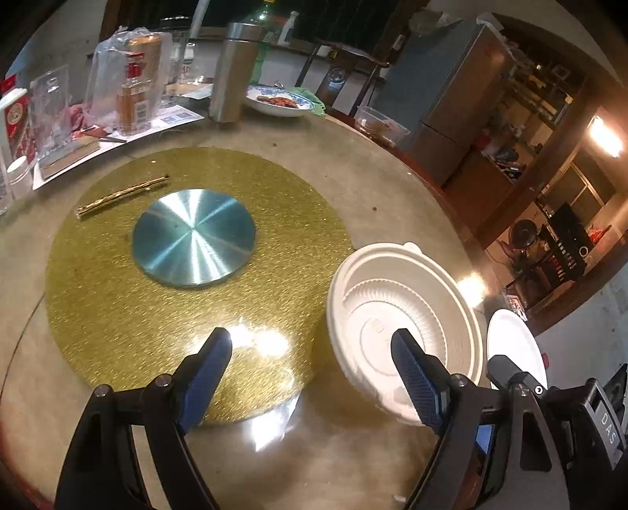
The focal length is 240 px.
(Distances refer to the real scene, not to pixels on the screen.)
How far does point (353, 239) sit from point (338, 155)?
0.718 ft

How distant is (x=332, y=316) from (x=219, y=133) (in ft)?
1.197

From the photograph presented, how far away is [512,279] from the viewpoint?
2.123 m

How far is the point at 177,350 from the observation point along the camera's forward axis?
0.466 ft

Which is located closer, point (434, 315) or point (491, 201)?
point (434, 315)

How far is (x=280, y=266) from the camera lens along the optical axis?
213mm

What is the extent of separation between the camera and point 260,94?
45.0 centimetres

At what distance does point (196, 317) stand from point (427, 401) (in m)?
0.156

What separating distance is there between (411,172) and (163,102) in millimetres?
570

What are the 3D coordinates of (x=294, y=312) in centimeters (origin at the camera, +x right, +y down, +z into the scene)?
(-1.4, 3.8, 19.3)

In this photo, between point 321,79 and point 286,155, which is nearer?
point 286,155

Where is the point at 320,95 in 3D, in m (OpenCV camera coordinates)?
(0.049, -0.916, 1.072)

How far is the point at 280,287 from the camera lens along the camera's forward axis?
7.94 inches

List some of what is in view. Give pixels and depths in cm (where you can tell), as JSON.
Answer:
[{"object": "counter", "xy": [372, 184], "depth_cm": 40.4}, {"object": "gold mat", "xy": [190, 314], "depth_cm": 16.1}, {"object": "ribbed bowl", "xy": [400, 326]}]

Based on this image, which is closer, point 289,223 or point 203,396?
point 203,396

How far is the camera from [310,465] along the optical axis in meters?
0.138

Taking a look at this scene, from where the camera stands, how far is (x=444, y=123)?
1.058m

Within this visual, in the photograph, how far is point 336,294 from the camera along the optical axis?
14.6 centimetres
